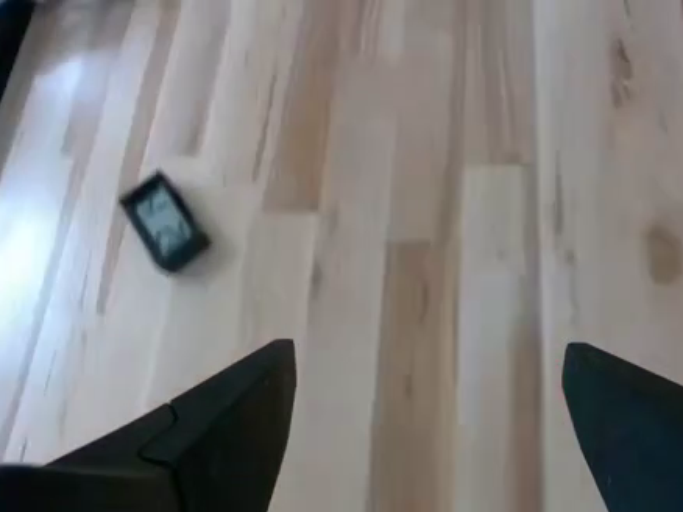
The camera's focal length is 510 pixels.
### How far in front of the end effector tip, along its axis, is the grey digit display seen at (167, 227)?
8.4 in

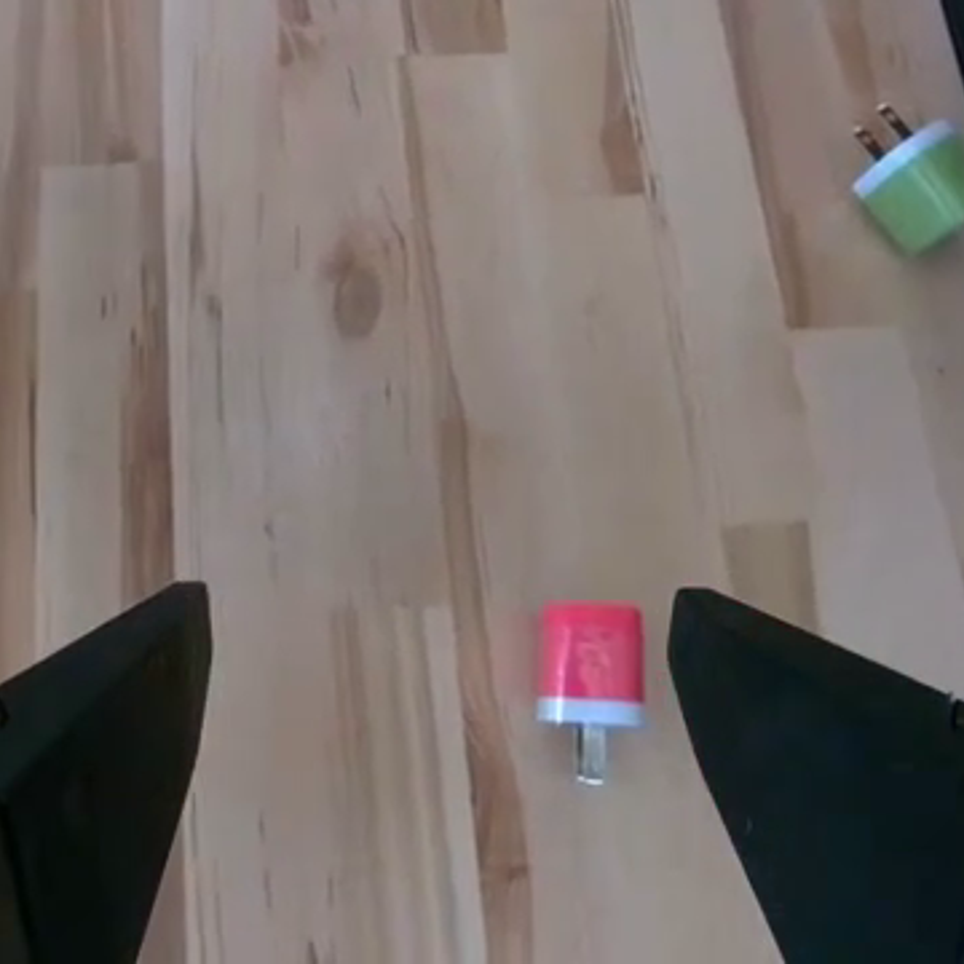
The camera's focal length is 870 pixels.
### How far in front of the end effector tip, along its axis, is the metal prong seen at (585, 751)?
5.2 in

